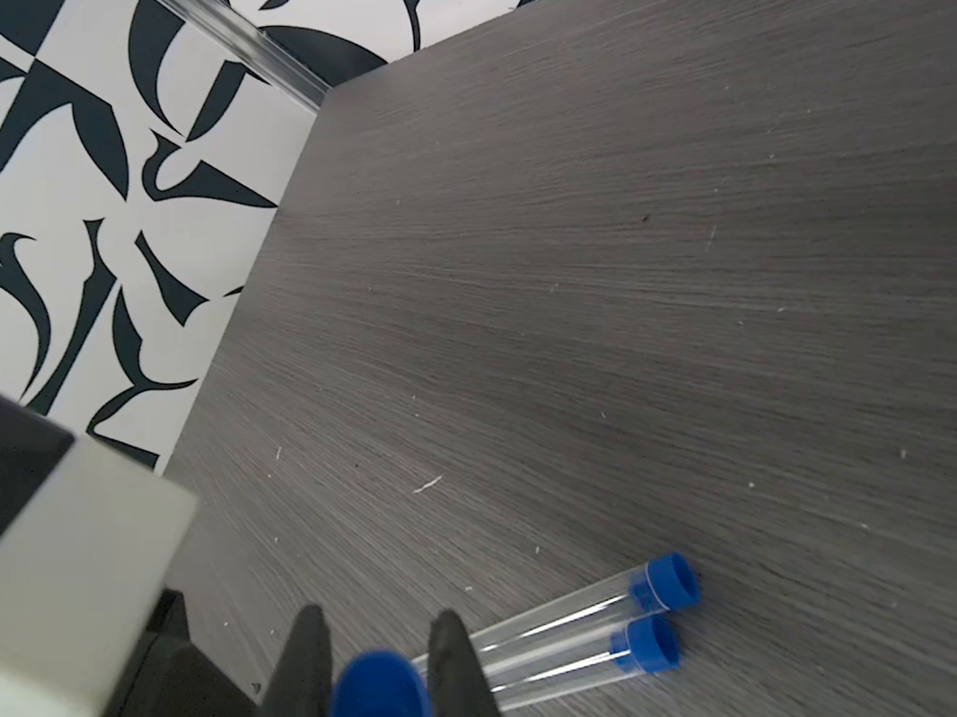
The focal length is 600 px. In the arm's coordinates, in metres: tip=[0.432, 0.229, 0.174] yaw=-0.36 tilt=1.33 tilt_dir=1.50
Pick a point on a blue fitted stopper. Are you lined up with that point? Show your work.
Blue fitted stopper: pixel (381, 712)
Going straight down, the gripper lands at: (407, 637)
Gap right in the image ≈ 0.008 m, ignoring height (the point only appears left of the landing spot because of the viewpoint)
Gap up in the image ≈ -0.012 m
Image right, in the arm's axes = (cos(yaw), sin(yaw)) = (cos(-0.36), sin(-0.36)) = (0.936, -0.352)
Image up, in the arm's axes = (-sin(yaw), cos(yaw)) = (0.352, 0.936)
Move = gap right × image right + gap up × image up = 0.008 × (0.936, -0.352) + (-0.012) × (0.352, 0.936) = (0.003, -0.014) m
Goal = tip + move = (0.432, 0.229) + (0.003, -0.014) = (0.435, 0.215) m
Length of the move = √(0.003² + (-0.014)²) = 0.014 m
Lined up (within 0.02 m)? 0.014 < 0.02, so yes
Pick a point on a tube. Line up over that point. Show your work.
Tube: pixel (597, 660)
Going straight down, the gripper lands at: (407, 637)
Gap right in the image ≈ -0.066 m, ignoring height (the point only appears right of the landing spot because of the viewpoint)
Gap up in the image ≈ 0.032 m, ignoring height (the point only appears below the landing spot because of the viewpoint)
Image right, in the arm's axes = (cos(yaw), sin(yaw)) = (cos(-0.36), sin(-0.36)) = (0.936, -0.352)
Image up, in the arm's axes = (-sin(yaw), cos(yaw)) = (0.352, 0.936)
Move = gap right × image right + gap up × image up = -0.066 × (0.936, -0.352) + 0.032 × (0.352, 0.936) = (-0.051, 0.053) m
Goal = tip + move = (0.432, 0.229) + (-0.051, 0.053) = (0.381, 0.282) m
Length of the move = √((-0.051)² + 0.053²) = 0.074 m
Lined up already (within 0.02 m)? 0.074 ≥ 0.02, so no
